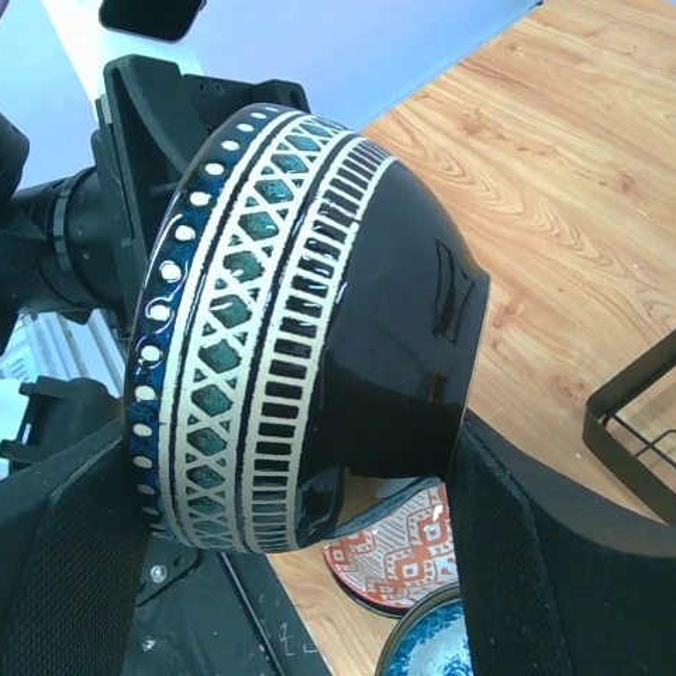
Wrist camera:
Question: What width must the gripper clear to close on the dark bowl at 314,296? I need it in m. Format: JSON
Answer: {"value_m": 0.070}

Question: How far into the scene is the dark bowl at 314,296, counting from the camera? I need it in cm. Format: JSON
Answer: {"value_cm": 10.7}

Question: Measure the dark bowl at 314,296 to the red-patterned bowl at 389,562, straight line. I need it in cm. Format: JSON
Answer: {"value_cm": 34.0}

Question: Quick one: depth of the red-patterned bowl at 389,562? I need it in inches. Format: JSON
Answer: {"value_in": 15.9}

